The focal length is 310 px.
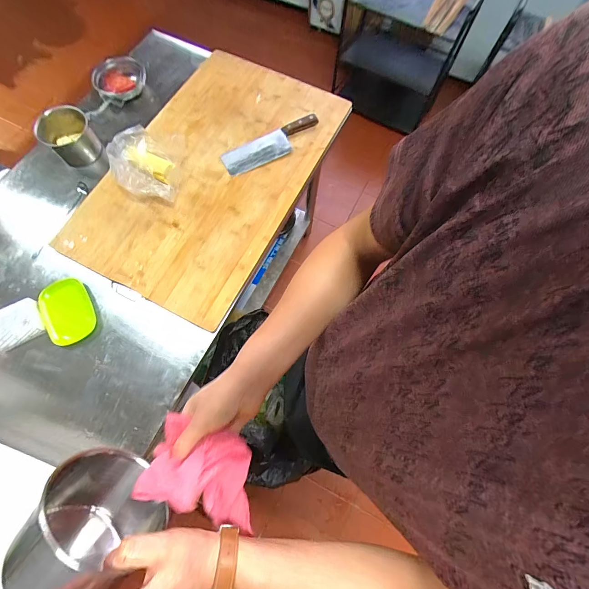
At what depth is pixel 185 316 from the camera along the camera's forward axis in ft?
2.581

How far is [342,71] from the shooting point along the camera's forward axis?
2.010 m

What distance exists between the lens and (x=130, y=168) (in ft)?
2.809

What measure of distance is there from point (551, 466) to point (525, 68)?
0.770ft

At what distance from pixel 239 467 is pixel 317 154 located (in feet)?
2.849

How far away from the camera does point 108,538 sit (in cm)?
38.3

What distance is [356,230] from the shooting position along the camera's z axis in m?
0.425

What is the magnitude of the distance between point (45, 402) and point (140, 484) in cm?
66.1

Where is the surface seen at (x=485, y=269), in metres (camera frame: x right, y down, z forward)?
(0.133, -0.018, 0.217)

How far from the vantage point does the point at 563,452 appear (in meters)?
0.185

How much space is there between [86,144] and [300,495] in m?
1.538

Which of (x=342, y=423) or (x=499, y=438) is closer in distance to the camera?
(x=499, y=438)

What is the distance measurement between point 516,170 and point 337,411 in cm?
31.4

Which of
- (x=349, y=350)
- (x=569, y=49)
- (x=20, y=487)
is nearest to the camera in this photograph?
(x=569, y=49)

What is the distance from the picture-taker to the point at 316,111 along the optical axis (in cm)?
99.5

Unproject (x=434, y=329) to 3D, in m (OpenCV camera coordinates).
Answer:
(0.118, 0.029, 0.263)

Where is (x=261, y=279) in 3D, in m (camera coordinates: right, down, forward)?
(-0.152, -0.071, 1.458)

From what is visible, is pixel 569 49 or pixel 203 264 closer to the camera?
pixel 569 49

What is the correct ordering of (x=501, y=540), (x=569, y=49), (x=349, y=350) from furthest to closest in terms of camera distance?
(x=349, y=350), (x=501, y=540), (x=569, y=49)

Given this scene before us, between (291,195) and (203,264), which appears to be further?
(291,195)

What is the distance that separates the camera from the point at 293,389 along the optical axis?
57.7 cm

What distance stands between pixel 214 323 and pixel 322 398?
0.438m

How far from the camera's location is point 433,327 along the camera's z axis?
0.265 meters
